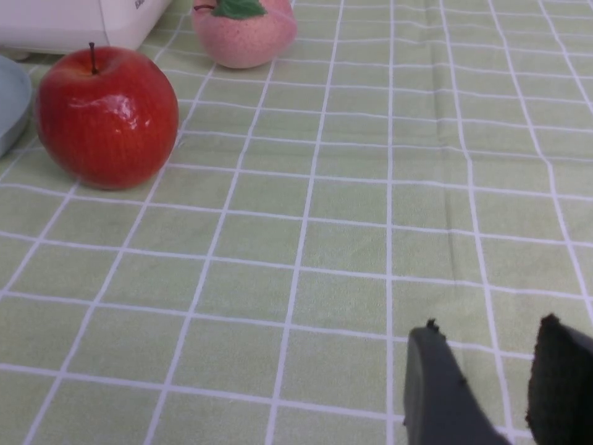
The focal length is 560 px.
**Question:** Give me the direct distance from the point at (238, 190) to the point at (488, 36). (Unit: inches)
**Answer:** About 11.4 inches.

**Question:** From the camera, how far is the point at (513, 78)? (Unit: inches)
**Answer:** About 17.4 inches.

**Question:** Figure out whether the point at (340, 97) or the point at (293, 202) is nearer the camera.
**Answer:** The point at (293, 202).

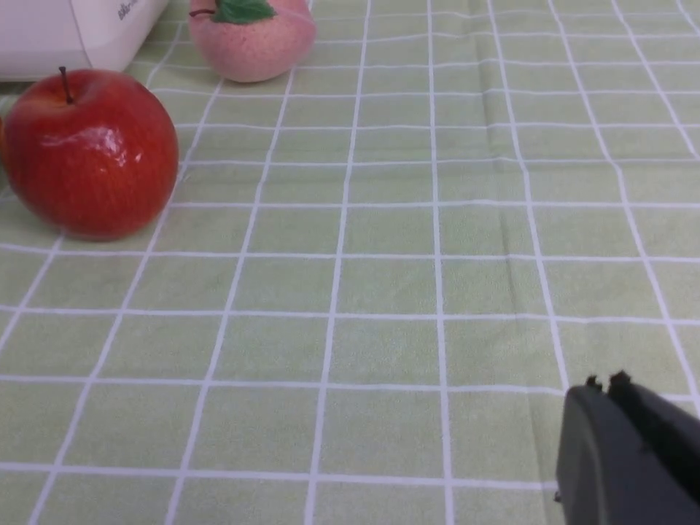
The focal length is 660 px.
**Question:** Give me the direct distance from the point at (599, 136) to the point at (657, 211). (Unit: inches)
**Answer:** About 2.7 inches.

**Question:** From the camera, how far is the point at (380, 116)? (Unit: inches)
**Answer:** About 16.2 inches.

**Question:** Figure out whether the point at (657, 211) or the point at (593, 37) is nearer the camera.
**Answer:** The point at (657, 211).

